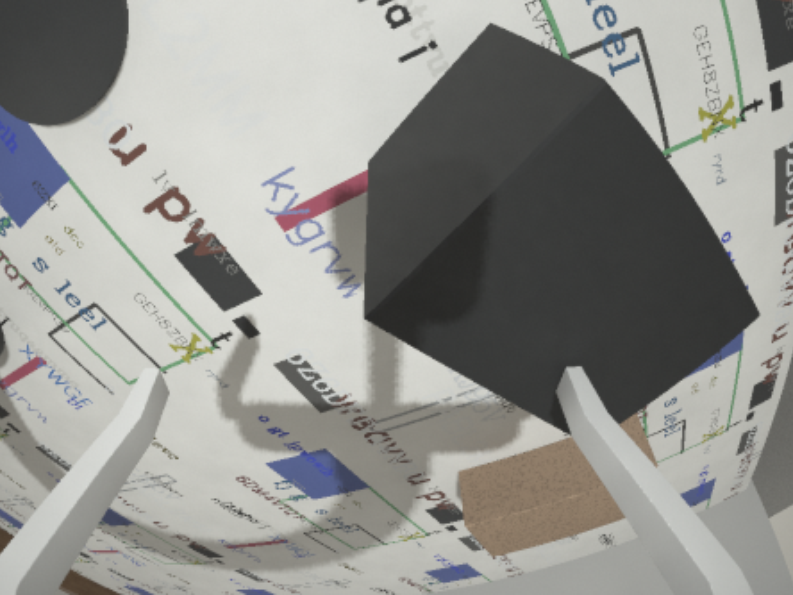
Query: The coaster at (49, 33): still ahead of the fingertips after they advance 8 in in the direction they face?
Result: no
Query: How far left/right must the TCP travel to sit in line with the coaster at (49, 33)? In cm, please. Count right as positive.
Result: -12.7
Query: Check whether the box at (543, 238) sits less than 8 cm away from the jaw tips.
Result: yes
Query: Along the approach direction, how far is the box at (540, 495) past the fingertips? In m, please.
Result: 0.057
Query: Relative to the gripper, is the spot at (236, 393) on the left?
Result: yes
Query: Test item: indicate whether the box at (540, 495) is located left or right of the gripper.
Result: right
